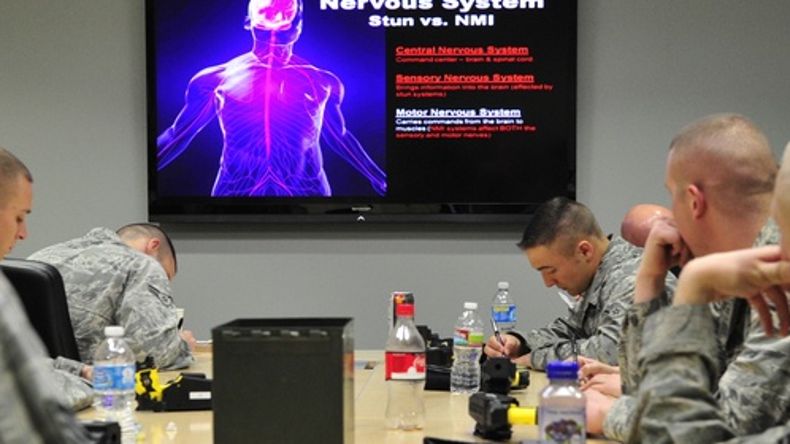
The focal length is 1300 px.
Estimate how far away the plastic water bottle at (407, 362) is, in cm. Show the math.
Endpoints: (404, 294), (404, 431)
True size ≈ 41.5 cm
Size in the image = 431 − 294 = 137 px
Distance = focal length × true size ÷ size in the image = 1300 × 41.5 ÷ 137 = 393.8 cm
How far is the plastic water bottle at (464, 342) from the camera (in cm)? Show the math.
Endpoints: (471, 301), (464, 395)
True size ≈ 27.2 cm
Size in the image = √((471 − 464)² + (395 − 301)²) = 94 px
Distance = focal length × true size ÷ size in the image = 1300 × 27.2 ÷ 94 = 376.2 cm
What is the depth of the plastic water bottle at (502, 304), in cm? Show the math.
Endpoints: (503, 281), (503, 333)
True size ≈ 20.0 cm
Size in the image = 333 − 281 = 52 px
Distance = focal length × true size ÷ size in the image = 1300 × 20.0 ÷ 52 = 500.0 cm
